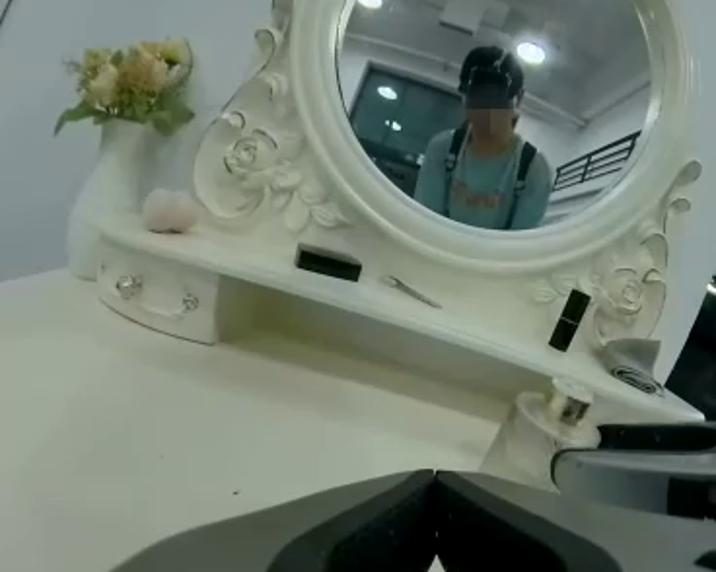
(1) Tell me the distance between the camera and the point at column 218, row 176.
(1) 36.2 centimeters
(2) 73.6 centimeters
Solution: (1) 36.2 centimeters
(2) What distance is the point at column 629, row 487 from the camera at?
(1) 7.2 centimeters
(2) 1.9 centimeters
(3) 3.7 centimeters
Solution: (1) 7.2 centimeters
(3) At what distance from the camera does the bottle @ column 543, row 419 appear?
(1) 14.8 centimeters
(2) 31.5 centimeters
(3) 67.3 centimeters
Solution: (1) 14.8 centimeters
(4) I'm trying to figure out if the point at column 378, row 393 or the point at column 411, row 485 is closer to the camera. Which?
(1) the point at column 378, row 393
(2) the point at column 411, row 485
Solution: (2) the point at column 411, row 485
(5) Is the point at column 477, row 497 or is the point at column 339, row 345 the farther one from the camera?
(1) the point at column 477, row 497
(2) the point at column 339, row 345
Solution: (2) the point at column 339, row 345
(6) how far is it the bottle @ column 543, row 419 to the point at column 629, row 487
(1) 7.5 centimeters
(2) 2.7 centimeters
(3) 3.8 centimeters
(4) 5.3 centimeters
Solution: (1) 7.5 centimeters
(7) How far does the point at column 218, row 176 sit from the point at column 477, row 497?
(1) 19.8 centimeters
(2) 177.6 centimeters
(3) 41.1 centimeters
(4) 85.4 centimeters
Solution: (3) 41.1 centimeters
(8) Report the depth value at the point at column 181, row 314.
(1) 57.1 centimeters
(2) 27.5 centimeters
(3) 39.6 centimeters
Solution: (2) 27.5 centimeters
